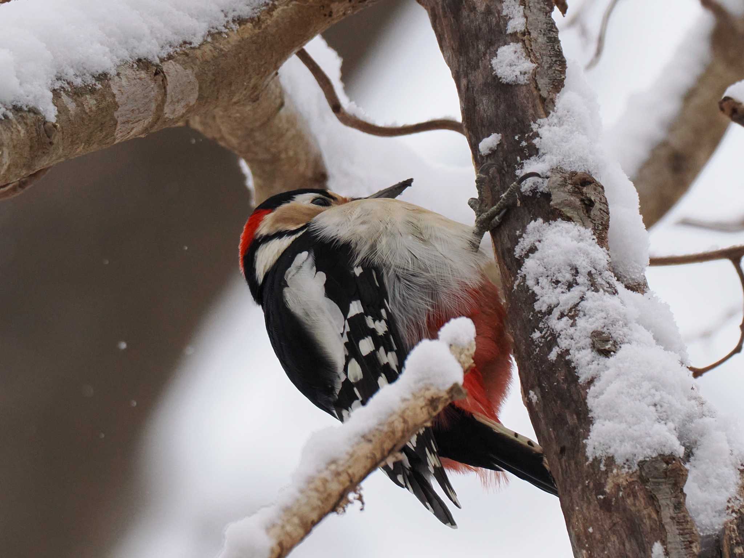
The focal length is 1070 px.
Prompt: the woodpecker seen at (379, 316), width
Report lengths in cm. Tell me briefly.
Response: It measures about 11.4 cm.

Prompt: Estimate the distance from the camera to the woodpecker seen at (379, 316). Report lengths in cm. Tell me briefly.
Response: About 43.4 cm.

